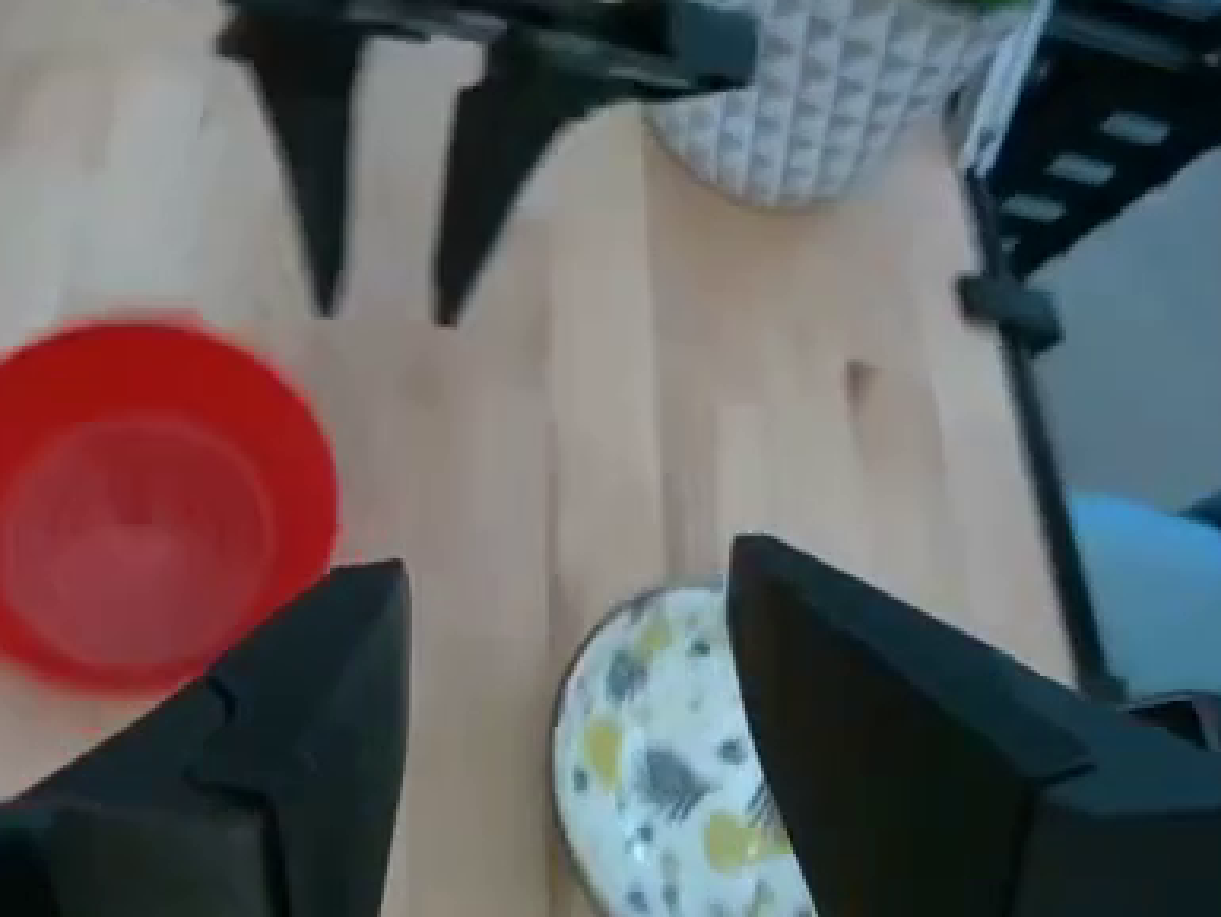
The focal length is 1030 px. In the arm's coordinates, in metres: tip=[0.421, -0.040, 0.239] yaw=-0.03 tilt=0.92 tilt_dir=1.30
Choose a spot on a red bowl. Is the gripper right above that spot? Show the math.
Red bowl: at (128, 499)
Where the gripper would land: (264, 845)
Gap right in the image ≈ -0.055 m
Gap up in the image ≈ 0.102 m
Image right, in the arm's axes = (cos(yaw), sin(yaw)) = (cos(-0.03), sin(-0.03)) = (1.000, -0.030)
Image up, in the arm's axes = (-sin(yaw), cos(yaw)) = (0.030, 1.000)
Move = gap right × image right + gap up × image up = -0.055 × (1.000, -0.030) + 0.102 × (0.030, 1.000) = (-0.052, 0.104) m
Goal = tip + move = (0.421, -0.040) + (-0.052, 0.104) = (0.369, 0.064) m
Length of the move = √((-0.052)² + 0.104²) = 0.116 m
Lined up (within 0.02 m)? 0.116 ≥ 0.02, so no
